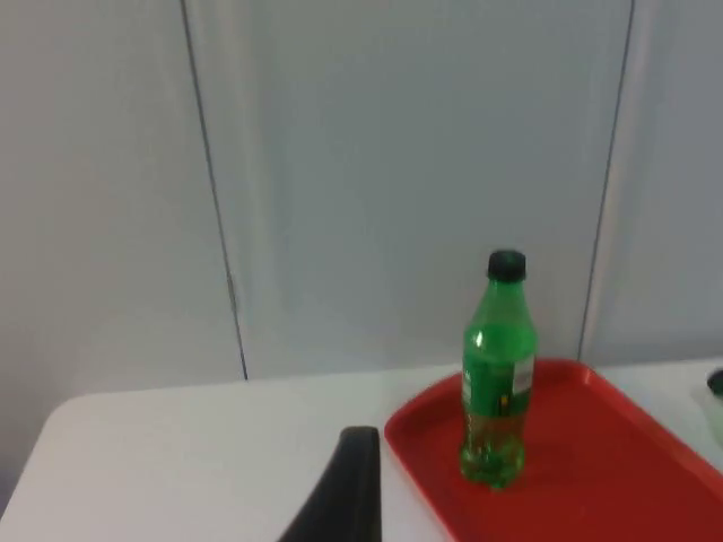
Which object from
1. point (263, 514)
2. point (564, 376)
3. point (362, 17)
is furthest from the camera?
point (564, 376)

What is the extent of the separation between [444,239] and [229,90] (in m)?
0.26

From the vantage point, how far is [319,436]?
2.331ft

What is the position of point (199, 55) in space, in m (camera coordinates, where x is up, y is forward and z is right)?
(0.193, 0.591, -0.141)

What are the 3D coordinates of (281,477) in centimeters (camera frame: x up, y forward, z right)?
(-18.6, 66.5, -8.0)

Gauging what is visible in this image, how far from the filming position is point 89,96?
1.977 feet

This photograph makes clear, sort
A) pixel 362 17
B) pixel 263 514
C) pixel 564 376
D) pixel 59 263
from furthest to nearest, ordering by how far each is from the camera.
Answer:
pixel 564 376
pixel 59 263
pixel 263 514
pixel 362 17

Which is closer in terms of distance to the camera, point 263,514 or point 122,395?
point 263,514

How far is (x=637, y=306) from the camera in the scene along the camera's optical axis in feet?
2.57

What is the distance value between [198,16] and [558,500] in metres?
0.52

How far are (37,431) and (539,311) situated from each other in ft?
1.92

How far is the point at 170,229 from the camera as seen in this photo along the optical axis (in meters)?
0.68

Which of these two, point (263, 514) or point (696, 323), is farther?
point (696, 323)

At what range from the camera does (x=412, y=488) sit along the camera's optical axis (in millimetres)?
646

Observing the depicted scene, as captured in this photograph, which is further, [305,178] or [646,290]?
[646,290]

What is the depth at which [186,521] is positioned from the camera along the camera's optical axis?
624 mm

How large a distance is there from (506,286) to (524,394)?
0.11m

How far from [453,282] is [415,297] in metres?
0.04

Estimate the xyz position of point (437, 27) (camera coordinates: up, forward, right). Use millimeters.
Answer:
(218, 596, 61)

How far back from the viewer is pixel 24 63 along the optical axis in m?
0.58

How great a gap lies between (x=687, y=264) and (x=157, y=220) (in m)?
0.56

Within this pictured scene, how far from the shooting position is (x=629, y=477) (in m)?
0.65

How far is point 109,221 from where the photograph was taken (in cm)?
66.7
